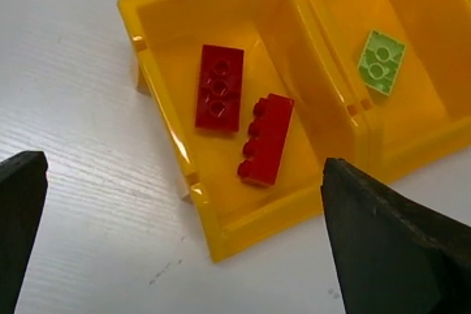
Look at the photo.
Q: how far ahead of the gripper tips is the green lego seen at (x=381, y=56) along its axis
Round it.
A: 8 in ahead.
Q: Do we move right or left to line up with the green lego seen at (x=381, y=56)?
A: Right!
